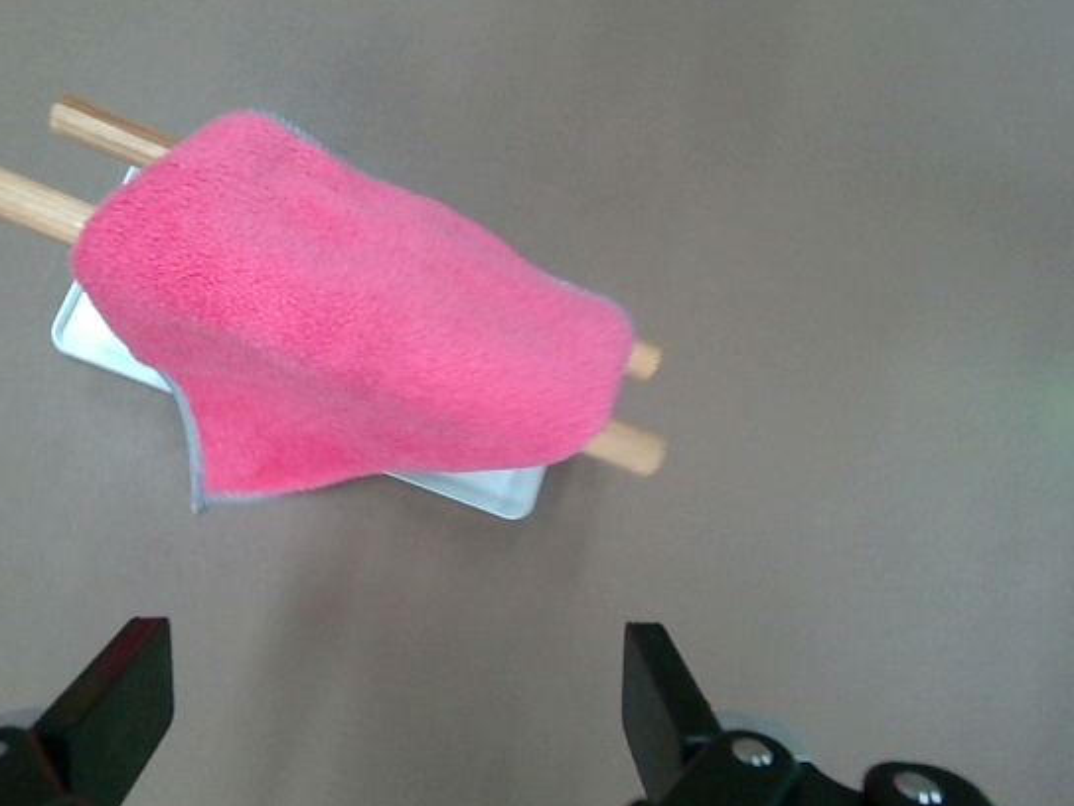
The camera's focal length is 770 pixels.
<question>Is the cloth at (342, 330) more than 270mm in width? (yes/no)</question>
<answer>No</answer>
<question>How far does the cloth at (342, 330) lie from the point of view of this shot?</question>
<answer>23.7cm</answer>
